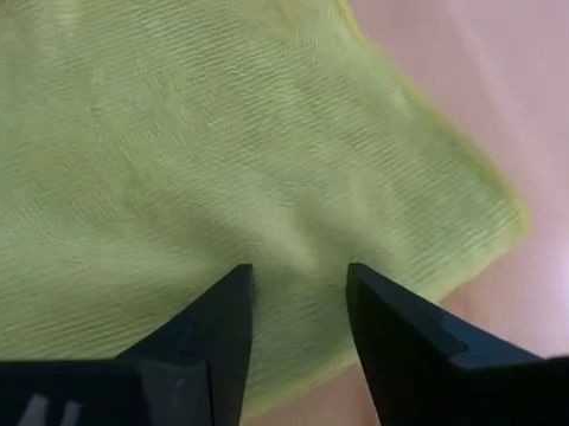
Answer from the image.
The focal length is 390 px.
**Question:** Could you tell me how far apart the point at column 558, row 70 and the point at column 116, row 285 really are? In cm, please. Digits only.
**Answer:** 19.7

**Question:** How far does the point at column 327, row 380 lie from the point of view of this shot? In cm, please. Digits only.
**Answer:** 10.9

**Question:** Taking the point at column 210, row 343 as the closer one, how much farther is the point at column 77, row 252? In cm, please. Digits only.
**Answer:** 4.2

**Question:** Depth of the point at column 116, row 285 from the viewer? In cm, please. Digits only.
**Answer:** 10.3

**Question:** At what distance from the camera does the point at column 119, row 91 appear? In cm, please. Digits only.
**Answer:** 12.1

